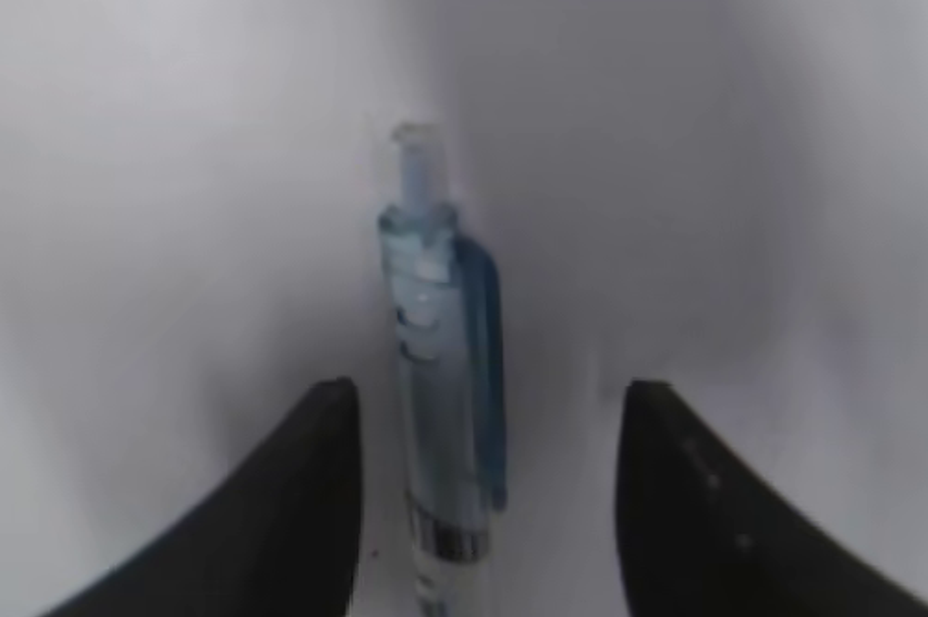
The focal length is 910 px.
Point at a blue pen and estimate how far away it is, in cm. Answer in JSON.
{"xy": [442, 279], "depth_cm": 11.8}
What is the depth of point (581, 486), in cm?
13.9
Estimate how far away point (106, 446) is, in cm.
12.9
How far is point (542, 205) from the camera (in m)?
0.123
